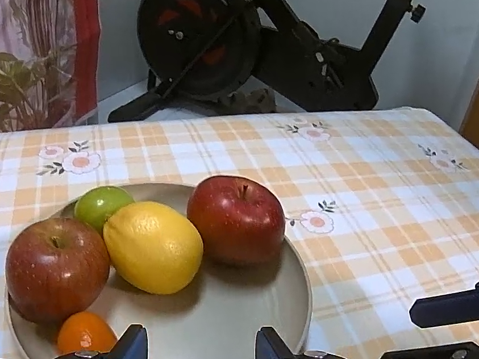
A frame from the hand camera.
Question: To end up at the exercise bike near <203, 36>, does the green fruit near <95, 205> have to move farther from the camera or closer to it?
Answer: Farther.

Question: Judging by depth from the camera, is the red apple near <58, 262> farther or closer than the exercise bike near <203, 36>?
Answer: Closer.

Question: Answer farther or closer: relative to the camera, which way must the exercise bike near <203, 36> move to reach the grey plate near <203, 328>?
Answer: Closer.

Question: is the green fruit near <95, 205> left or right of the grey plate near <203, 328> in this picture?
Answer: Left.

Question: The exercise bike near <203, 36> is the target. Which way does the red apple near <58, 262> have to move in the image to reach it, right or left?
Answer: Right.

